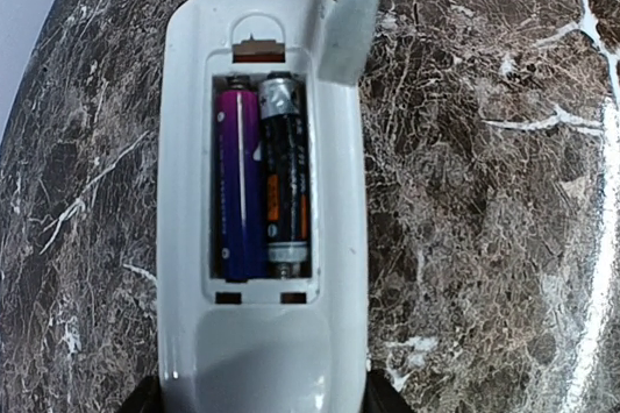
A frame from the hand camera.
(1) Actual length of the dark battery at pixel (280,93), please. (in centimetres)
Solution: 4.7
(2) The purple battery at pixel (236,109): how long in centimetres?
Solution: 4.7
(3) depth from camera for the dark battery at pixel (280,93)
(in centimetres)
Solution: 9.0
